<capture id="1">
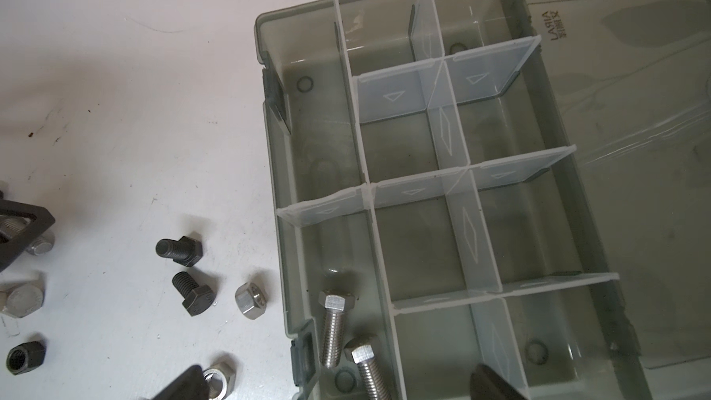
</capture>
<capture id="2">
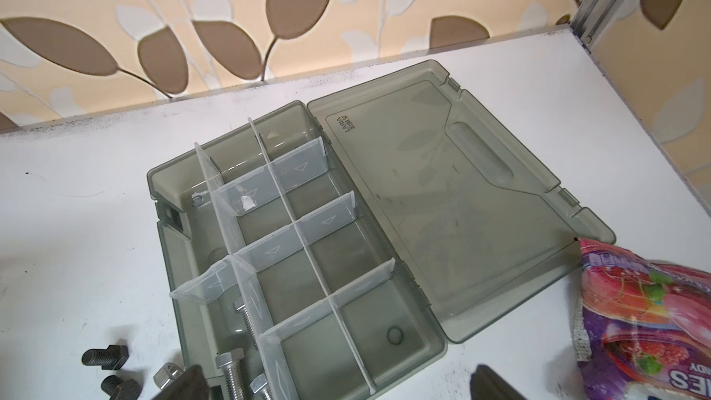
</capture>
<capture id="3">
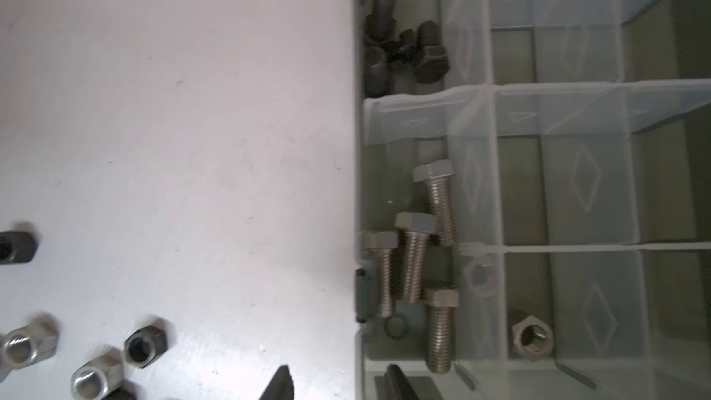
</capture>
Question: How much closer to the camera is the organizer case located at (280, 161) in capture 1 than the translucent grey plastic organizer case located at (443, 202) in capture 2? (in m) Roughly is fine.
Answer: 0.10 m

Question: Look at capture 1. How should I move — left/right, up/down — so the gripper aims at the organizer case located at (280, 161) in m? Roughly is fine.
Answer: left by 0.04 m; up by 0.04 m

